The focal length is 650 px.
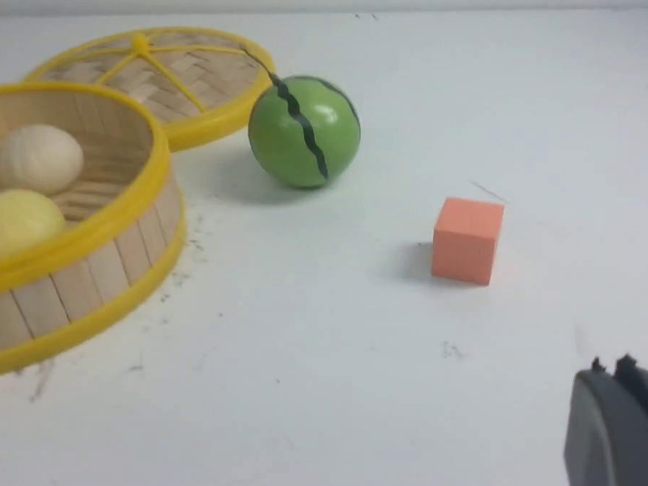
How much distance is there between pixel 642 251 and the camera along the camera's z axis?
363mm

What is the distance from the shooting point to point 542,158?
450mm

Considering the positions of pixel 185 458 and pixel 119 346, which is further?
pixel 119 346

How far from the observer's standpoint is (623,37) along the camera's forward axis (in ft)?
1.966

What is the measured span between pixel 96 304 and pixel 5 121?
0.623 feet

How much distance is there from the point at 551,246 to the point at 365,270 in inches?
4.29

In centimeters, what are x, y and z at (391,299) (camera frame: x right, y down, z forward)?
(3.7, 3.1, 35.2)

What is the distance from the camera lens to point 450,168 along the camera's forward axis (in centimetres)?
45.1

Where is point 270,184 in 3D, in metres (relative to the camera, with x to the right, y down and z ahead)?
(-0.037, -0.041, 0.457)

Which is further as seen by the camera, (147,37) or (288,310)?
(147,37)

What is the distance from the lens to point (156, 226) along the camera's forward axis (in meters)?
0.364

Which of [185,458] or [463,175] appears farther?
[463,175]

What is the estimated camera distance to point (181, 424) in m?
0.300

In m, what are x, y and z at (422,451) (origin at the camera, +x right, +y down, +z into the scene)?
(0.042, 0.089, 0.273)

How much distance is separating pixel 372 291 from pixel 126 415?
140 mm

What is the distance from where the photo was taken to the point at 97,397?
319 millimetres

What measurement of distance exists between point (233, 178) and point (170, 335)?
6.02 inches

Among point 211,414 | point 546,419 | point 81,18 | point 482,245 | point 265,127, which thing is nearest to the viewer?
point 546,419

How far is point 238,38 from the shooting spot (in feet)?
1.954

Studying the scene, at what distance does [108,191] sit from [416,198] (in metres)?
0.196

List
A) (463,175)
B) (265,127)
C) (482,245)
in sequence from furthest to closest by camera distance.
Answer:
(463,175)
(265,127)
(482,245)

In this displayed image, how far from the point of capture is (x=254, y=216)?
0.428 metres

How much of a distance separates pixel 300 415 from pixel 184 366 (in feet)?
0.230
